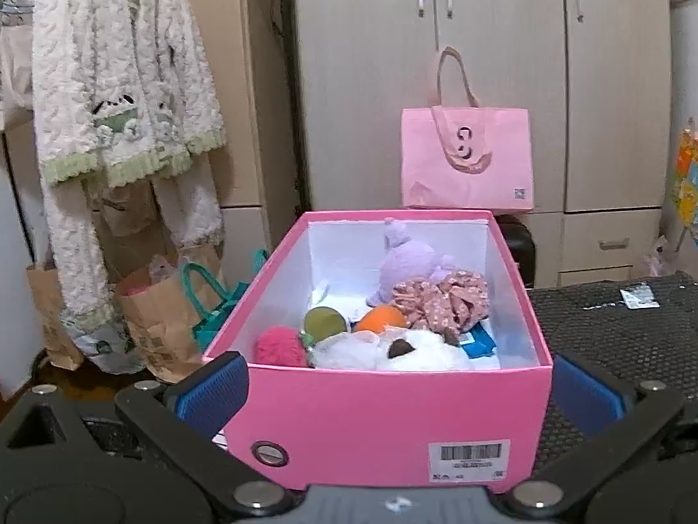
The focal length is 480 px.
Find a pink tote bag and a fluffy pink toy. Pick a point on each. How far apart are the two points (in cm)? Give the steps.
Pink tote bag: pixel (465, 157), depth ≈ 110.8 cm
Fluffy pink toy: pixel (277, 347), depth ≈ 33.5 cm
Gap in the image plane ≈ 38.0 cm
Depth gap = 110.8 − 33.5 = 77.3 cm
Straight-line distance = √(gap in the image plane² + depth gap²) = √(38.0² + 77.3²) = 86.1 cm
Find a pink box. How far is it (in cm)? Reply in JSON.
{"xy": [344, 428], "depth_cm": 26.1}
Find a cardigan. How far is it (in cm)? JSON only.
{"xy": [125, 102], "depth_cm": 87.5}
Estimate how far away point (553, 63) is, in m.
1.136
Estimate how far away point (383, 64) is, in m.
1.131
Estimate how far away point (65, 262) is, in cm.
84.3
